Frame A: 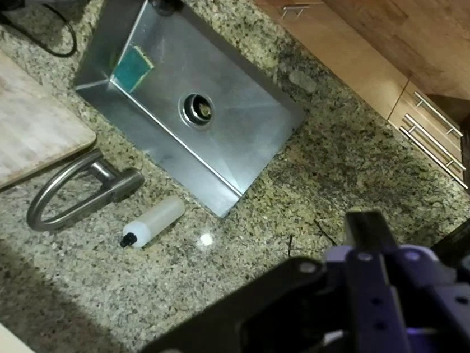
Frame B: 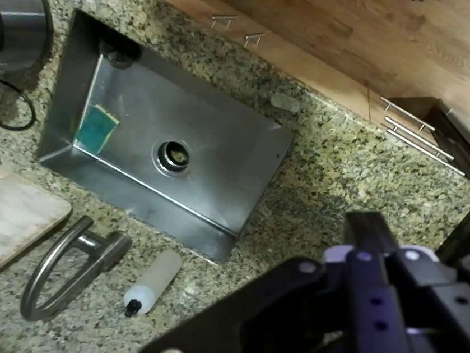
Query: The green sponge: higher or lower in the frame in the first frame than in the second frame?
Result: higher
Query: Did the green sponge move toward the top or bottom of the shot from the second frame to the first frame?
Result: top
